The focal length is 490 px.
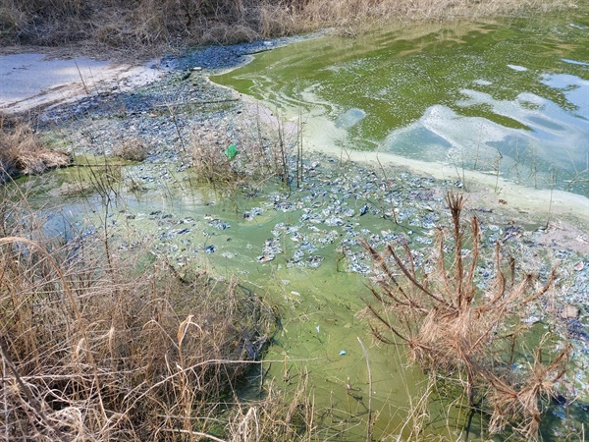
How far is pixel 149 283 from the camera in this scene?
2732 mm

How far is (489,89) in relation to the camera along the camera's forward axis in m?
7.13

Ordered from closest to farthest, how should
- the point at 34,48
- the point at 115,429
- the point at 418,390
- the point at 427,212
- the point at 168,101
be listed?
1. the point at 115,429
2. the point at 418,390
3. the point at 427,212
4. the point at 168,101
5. the point at 34,48

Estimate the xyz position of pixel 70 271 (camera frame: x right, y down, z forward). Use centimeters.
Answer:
(-117, 26, 254)

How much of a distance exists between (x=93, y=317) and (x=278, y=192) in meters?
2.59

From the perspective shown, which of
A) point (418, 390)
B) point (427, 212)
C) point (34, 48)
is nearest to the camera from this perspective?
point (418, 390)

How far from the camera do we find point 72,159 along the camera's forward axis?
5578mm

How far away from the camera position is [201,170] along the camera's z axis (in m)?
4.99

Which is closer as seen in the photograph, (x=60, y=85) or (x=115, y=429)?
(x=115, y=429)

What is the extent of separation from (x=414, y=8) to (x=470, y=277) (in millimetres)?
10820

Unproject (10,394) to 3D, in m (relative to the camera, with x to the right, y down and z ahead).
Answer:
(-1.11, 0.68, 1.91)

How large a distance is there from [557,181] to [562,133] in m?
1.29

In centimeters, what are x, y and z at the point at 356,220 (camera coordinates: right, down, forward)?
(55, 0, 434)

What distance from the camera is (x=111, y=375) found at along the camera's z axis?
2.33m

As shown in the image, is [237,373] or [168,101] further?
[168,101]

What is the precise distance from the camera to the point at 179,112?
659 cm

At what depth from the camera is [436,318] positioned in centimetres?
231

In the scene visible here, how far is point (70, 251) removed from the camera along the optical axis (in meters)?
2.81

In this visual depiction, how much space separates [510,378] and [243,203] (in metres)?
2.84

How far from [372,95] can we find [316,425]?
222 inches

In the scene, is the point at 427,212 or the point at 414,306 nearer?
the point at 414,306

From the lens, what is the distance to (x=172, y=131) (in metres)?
6.07

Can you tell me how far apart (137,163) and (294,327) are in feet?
10.1
